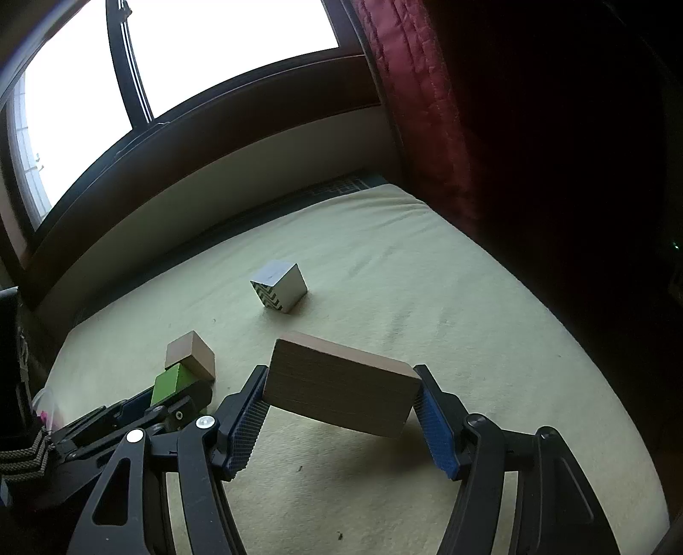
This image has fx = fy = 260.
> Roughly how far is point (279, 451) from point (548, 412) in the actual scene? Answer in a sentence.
I get 14.7 cm.
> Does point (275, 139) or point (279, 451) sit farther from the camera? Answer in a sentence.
Point (275, 139) is further away.
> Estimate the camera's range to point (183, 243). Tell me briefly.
Approximately 43.1 cm.
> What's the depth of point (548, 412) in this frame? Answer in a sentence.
I'd say 9.5 cm.
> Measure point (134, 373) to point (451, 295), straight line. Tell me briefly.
30.9 cm or so.
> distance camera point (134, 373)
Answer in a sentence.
The camera is 20.5 cm from point (134, 373).
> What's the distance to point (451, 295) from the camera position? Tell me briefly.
17.9 cm or so.
